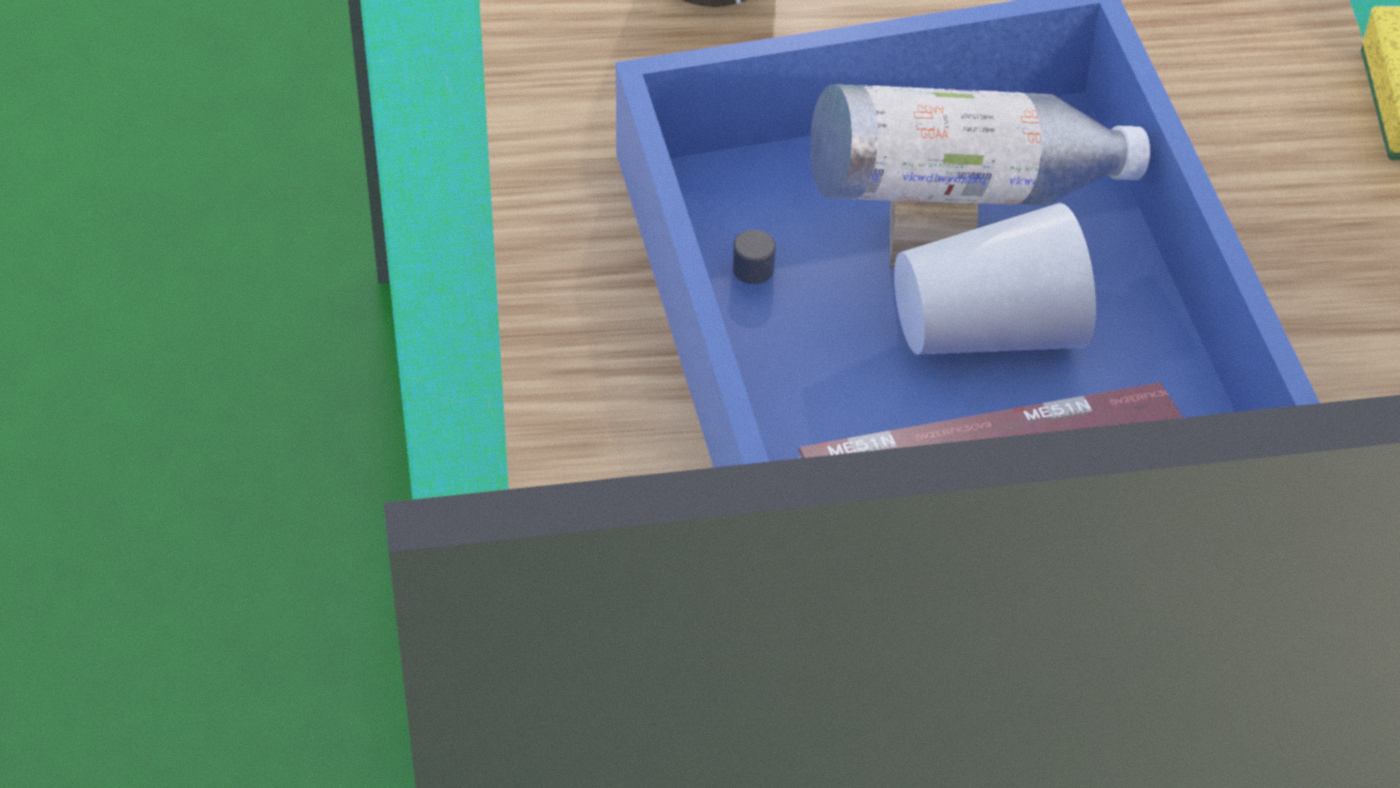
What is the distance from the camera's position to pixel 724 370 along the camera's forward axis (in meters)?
1.45

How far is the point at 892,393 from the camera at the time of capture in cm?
153.4

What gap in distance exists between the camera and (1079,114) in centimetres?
155.5

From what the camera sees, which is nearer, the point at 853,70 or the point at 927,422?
the point at 927,422

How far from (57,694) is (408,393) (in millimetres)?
901

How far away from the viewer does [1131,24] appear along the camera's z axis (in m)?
1.62

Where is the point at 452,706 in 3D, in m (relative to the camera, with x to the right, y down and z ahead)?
(-0.085, 0.107, 0.957)

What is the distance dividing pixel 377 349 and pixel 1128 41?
1.10 metres

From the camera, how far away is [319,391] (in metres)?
2.53

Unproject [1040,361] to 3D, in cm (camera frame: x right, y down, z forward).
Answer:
(18.9, -1.8, 155.1)

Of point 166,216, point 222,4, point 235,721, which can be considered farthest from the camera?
point 222,4

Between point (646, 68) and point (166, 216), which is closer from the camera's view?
point (646, 68)

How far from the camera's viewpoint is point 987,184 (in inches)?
60.28

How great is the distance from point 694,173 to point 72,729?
36.41 inches

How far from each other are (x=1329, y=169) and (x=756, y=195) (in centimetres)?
34.1

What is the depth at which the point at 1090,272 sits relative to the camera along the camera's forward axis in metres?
1.50

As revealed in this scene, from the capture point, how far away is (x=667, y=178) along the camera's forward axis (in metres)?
1.54
